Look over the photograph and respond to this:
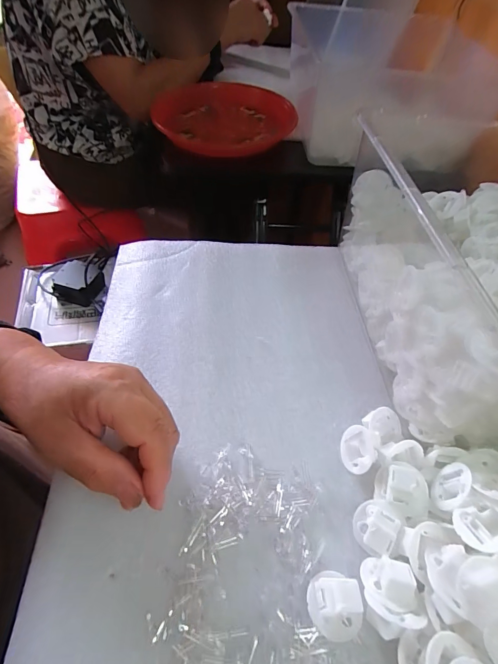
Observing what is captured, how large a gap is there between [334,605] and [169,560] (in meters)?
0.10

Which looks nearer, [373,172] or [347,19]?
[373,172]

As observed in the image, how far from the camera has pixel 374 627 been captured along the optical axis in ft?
0.71

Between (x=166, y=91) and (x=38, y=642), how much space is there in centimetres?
75.8

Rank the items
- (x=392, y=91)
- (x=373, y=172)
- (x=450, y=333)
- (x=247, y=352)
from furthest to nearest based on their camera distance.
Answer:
(x=392, y=91) > (x=373, y=172) > (x=247, y=352) > (x=450, y=333)

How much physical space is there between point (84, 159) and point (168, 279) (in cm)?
57.5

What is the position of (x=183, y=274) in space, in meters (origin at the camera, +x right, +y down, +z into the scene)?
(-0.069, -0.061, 0.390)

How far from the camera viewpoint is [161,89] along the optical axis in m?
0.66

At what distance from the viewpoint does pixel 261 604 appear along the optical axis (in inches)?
8.78

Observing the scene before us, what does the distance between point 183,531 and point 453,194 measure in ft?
1.32

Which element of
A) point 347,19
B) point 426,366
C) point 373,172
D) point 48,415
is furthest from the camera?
point 347,19

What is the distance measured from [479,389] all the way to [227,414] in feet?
0.57

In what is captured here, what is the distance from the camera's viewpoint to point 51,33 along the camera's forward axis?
58.4 cm

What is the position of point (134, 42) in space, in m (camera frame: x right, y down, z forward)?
(-0.197, -0.498, 0.619)

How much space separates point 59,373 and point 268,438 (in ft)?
0.51

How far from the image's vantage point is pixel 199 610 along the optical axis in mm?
217

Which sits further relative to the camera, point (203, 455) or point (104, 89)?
point (104, 89)

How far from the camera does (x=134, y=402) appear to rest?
0.688 ft

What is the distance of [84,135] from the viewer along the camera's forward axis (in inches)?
29.64

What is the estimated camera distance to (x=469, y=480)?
0.24m

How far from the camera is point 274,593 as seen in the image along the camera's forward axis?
0.23 m

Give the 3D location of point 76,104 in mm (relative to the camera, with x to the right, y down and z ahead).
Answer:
(-342, -452, 718)

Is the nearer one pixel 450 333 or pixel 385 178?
pixel 450 333
